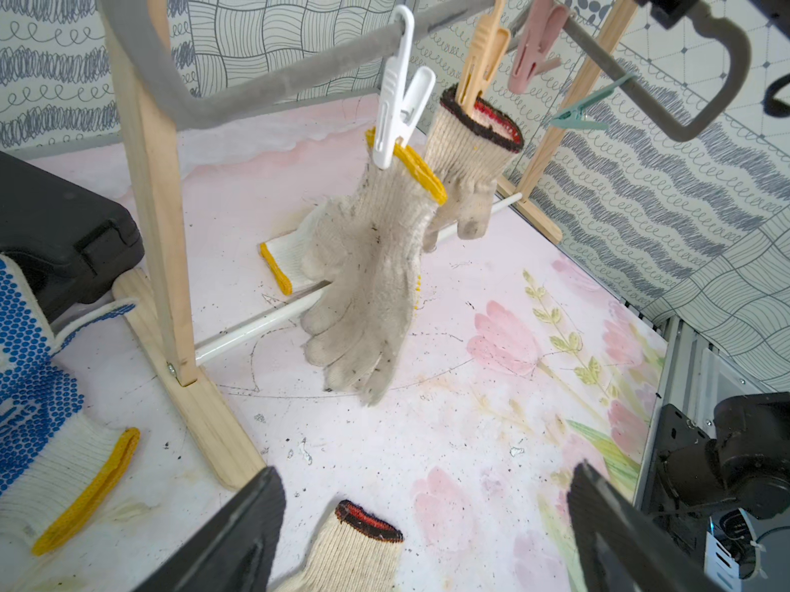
- Which way, left or right, is the wrong direction to pan the camera to centre the ribbed cuff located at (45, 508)?
- Right.
- Does the ribbed cuff come before or after the image centre in a left-to-right scan?
- Before.
